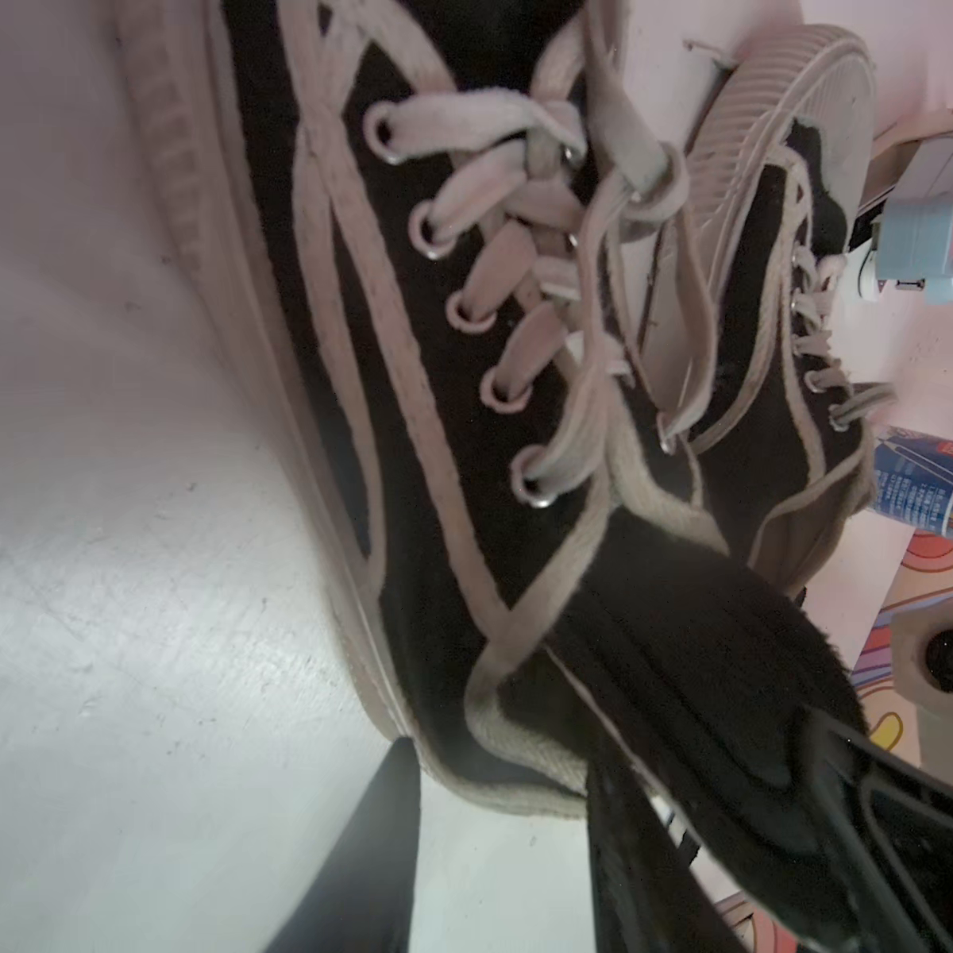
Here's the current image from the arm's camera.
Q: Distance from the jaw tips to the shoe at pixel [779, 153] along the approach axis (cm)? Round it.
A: 14 centimeters
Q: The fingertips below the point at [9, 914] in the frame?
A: no
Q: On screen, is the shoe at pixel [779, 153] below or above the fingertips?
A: above
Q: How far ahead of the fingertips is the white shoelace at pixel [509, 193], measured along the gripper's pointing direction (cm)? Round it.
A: 4 centimeters
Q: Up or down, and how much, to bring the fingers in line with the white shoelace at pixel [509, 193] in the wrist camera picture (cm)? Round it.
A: up: 9 centimeters
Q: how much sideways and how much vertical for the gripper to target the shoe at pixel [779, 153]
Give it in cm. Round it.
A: right: 9 centimeters / up: 10 centimeters
